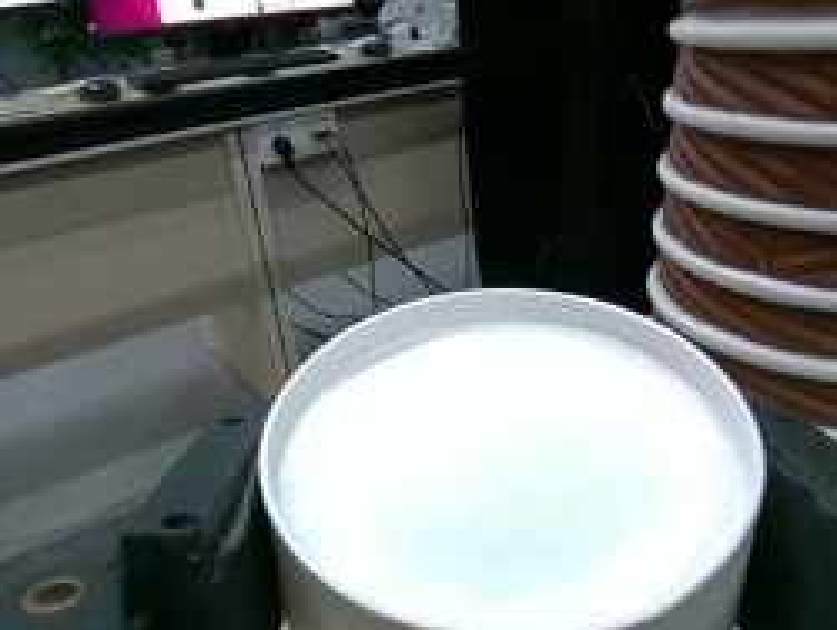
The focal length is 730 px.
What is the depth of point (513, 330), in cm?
10.1
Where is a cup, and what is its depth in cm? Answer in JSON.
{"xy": [513, 444], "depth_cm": 8.6}
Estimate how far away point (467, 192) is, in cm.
170.8
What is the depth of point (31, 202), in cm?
128.7
